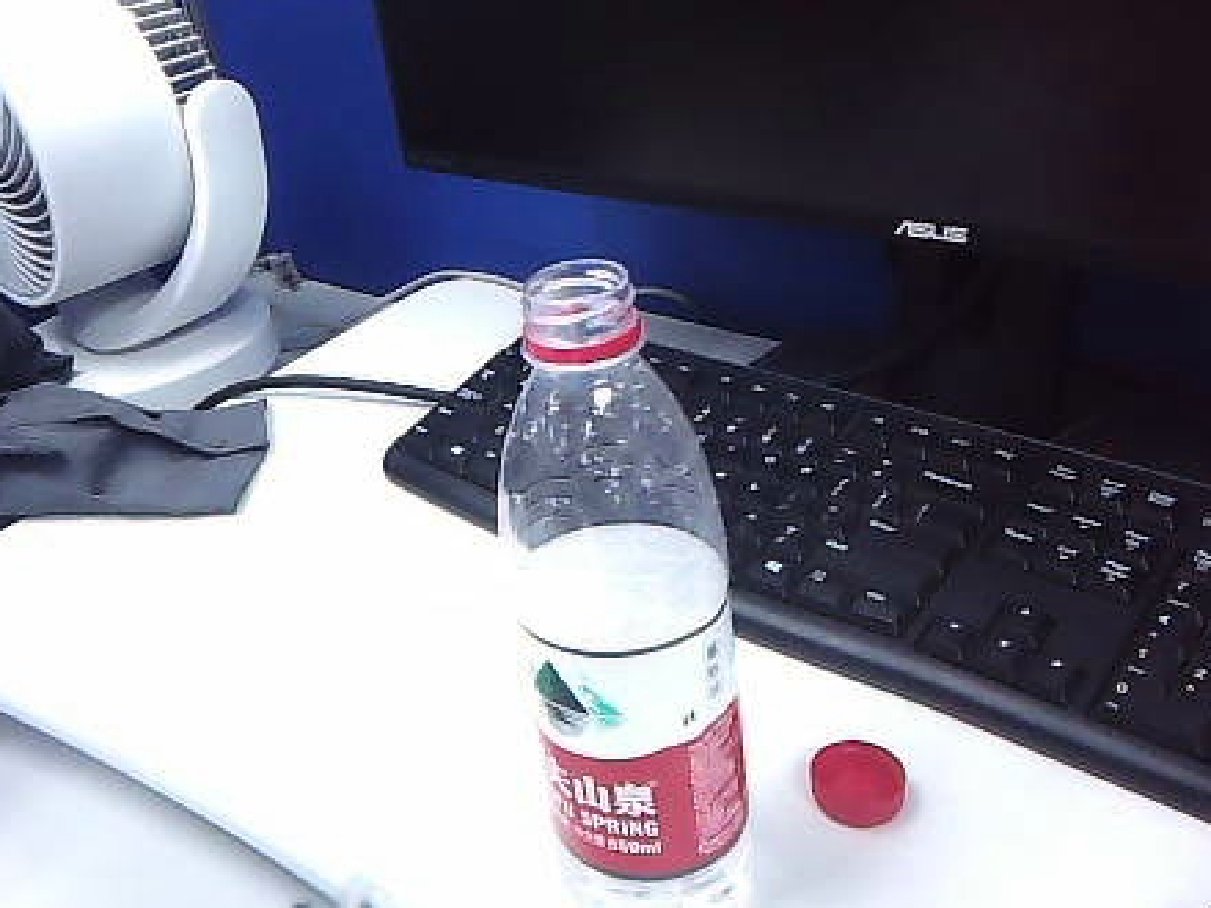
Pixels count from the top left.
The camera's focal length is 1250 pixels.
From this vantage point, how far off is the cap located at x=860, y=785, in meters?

0.441m

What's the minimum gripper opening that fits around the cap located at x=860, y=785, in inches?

1.3in

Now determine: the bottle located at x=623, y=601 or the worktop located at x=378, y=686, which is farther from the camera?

the worktop

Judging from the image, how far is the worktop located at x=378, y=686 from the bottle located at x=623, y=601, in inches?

8.8in

